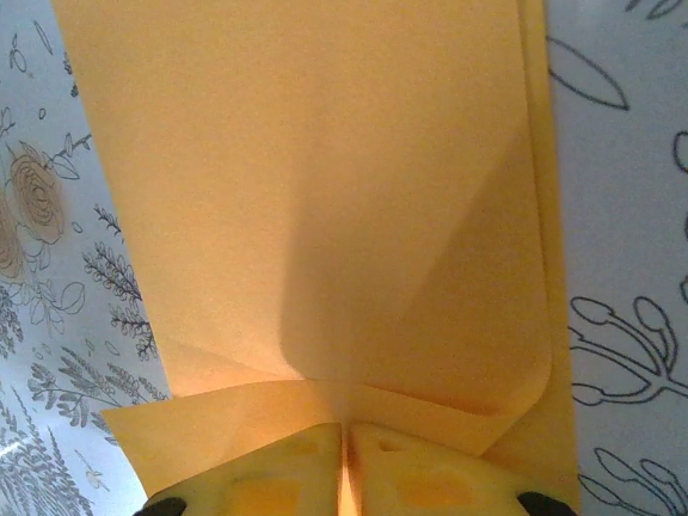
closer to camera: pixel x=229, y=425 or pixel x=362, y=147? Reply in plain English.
Closer: pixel x=362, y=147

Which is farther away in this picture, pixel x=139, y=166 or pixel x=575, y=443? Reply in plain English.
Probably pixel x=139, y=166.

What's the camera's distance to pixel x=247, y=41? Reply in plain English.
7.7cm, roughly.

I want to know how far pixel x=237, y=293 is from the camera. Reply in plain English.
Somewhere near 9.8cm.

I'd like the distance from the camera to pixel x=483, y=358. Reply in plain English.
Roughly 7.1cm from the viewpoint.

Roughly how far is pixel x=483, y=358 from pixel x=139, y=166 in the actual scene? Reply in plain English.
8.2cm

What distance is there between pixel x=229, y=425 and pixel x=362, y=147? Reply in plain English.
Looks like 7.9cm.

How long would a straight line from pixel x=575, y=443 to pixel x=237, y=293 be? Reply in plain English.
I get 6.7cm.

